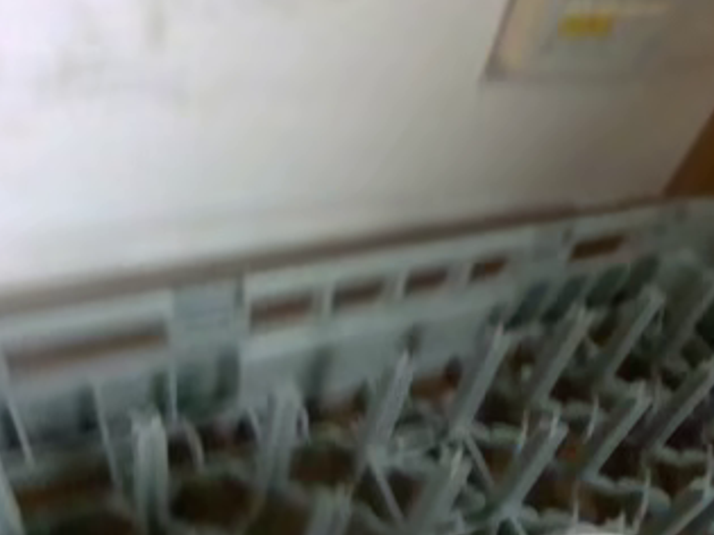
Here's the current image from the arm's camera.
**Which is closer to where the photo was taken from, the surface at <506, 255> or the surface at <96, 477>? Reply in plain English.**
Checking the surface at <506, 255> against the surface at <96, 477>, the one with less depth is the surface at <96, 477>.

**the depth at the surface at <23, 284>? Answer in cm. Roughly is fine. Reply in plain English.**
From the viewpoint of this photo, the surface at <23, 284> is 43 centimeters away.

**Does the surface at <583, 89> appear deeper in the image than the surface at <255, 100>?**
Yes.

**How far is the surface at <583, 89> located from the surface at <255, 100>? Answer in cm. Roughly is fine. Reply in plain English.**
The distance separating the surface at <583, 89> and the surface at <255, 100> is roughly 23 centimeters.

